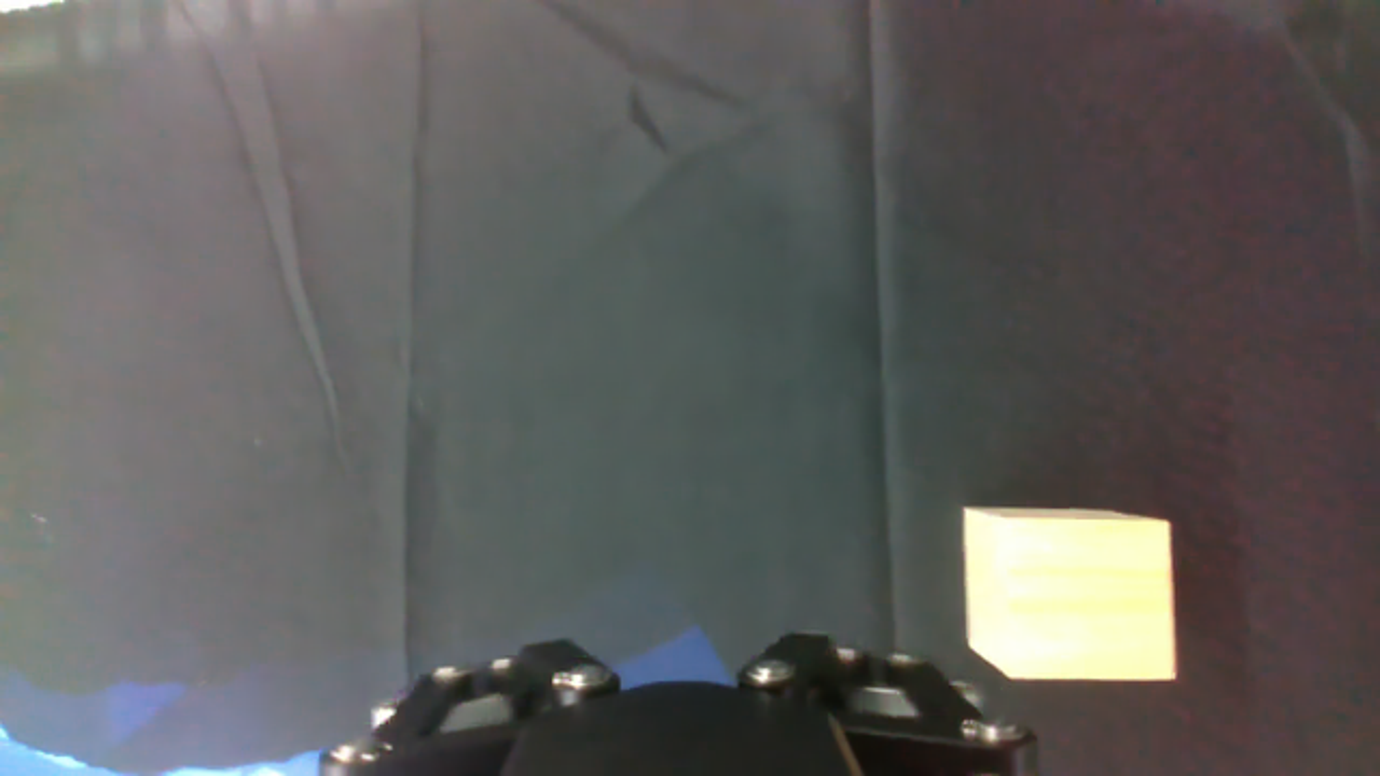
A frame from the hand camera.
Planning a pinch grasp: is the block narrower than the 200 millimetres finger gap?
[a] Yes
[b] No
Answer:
[a]
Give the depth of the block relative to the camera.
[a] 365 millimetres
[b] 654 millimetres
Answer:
[a]
